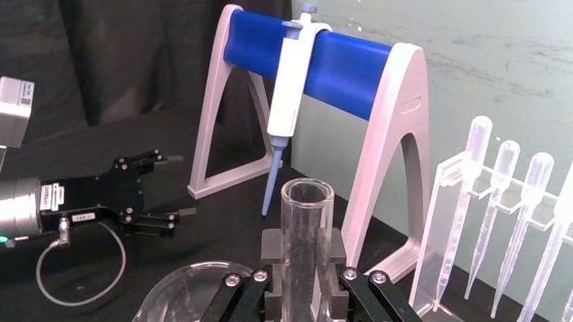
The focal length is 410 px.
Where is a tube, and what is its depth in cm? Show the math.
Pixel: (306, 211)
Opposite edges: (282, 253), (330, 253)
Apparent span = 330 - 282 = 48 px
Real span ~ 1.7 cm
Depth = focal length * real span / apparent span = 410 * 1.7 / 48 = 14.5 cm
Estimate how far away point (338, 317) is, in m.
0.136
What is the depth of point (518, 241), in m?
0.311
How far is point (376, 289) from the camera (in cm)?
13.4
